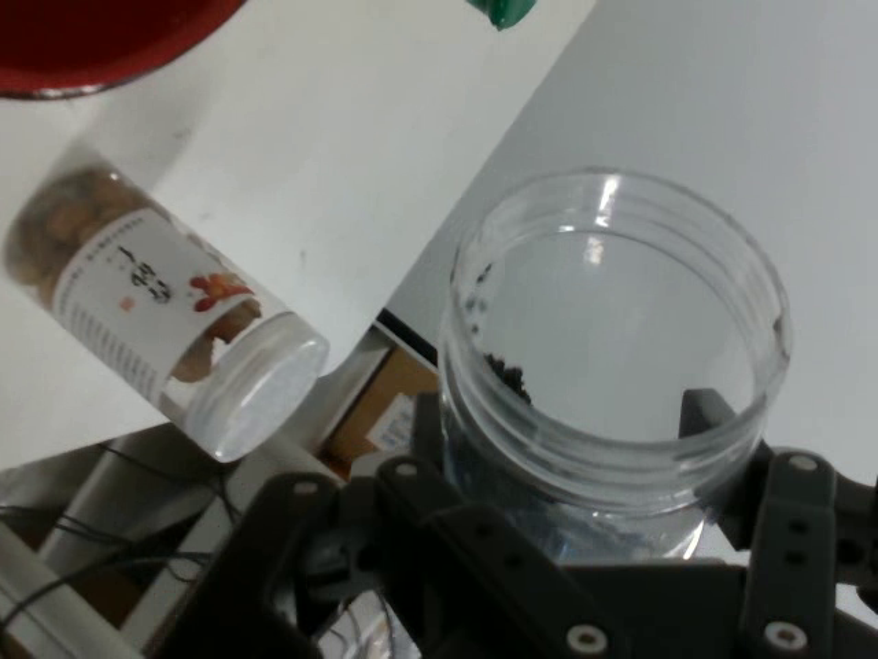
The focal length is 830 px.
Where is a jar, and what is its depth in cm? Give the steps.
Location: (209, 346)
Endpoints: (35, 195), (288, 415)
Size in pixels = √((288 - 35)² + (415 - 195)²) = 335 px
True size ≈ 13.3 cm
Distance from the camera = focal length · true size / size in pixels = 830 · 13.3 / 335 = 33.0 cm
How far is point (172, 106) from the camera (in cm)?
36.2
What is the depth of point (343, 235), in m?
0.629
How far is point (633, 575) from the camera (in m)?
0.116
